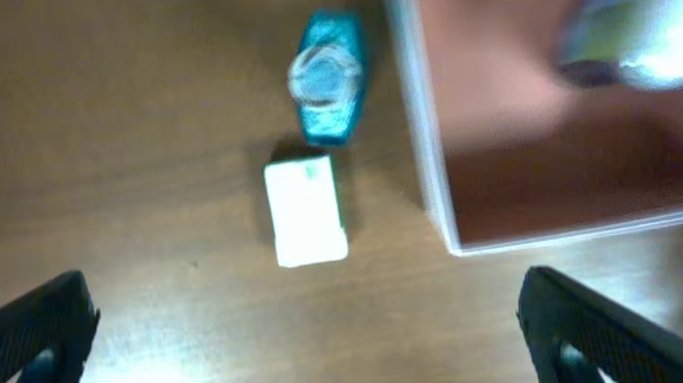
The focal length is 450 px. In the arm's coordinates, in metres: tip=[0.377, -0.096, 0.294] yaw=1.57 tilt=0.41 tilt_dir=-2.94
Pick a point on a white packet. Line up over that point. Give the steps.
White packet: pixel (307, 212)
Spot straight below the gripper: (341, 154)
Offset right in the picture ≈ -0.027 m
Offset up in the picture ≈ -0.046 m
Picture right, in the arm's axes = (cos(yaw), sin(yaw)) = (cos(1.57), sin(1.57)) = (0.001, 1.000)
Picture up, in the arm's axes = (-sin(yaw), cos(yaw)) = (-1.000, 0.001)
Move = offset right × picture right + offset up × picture up = -0.027 × (0.001, 1.000) + (-0.046) × (-1.000, 0.001) = (0.046, -0.027) m
New position = tip + move = (0.377, -0.096) + (0.046, -0.027) = (0.423, -0.123) m
Length of the move = √(0.046² + (-0.027)²) = 0.053 m
Lined up to begin with (within 0.02 m)? 0.053 ≥ 0.02, so no
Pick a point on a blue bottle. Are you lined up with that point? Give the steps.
Blue bottle: pixel (326, 80)
Spot straight below the gripper: (341, 154)
Offset right in the picture ≈ -0.003 m
Offset up in the picture ≈ 0.053 m
Picture right, in the arm's axes = (cos(yaw), sin(yaw)) = (cos(1.57), sin(1.57)) = (0.001, 1.000)
Picture up, in the arm's axes = (-sin(yaw), cos(yaw)) = (-1.000, 0.001)
Move = offset right × picture right + offset up × picture up = -0.003 × (0.001, 1.000) + 0.053 × (-1.000, 0.001) = (-0.053, -0.003) m
New position = tip + move = (0.377, -0.096) + (-0.053, -0.003) = (0.324, -0.099) m
Length of the move = √((-0.053)² + (-0.003)²) = 0.053 m
Lined up (within 0.02 m)? 0.053 ≥ 0.02, so no
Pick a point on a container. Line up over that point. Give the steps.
Container: pixel (423, 112)
Spot straight below the gripper: (341, 154)
Offset right in the picture ≈ 0.054 m
Offset up in the picture ≈ 0.037 m
Picture right, in the arm's axes = (cos(yaw), sin(yaw)) = (cos(1.57), sin(1.57)) = (0.001, 1.000)
Picture up, in the arm's axes = (-sin(yaw), cos(yaw)) = (-1.000, 0.001)
Move = offset right × picture right + offset up × picture up = 0.054 × (0.001, 1.000) + 0.037 × (-1.000, 0.001) = (-0.037, 0.054) m
New position = tip + move = (0.377, -0.096) + (-0.037, 0.054) = (0.340, -0.042) m
Length of the move = √((-0.037)² + 0.054²) = 0.065 m
Lined up to begin with (within 0.02 m)? 0.065 ≥ 0.02, so no
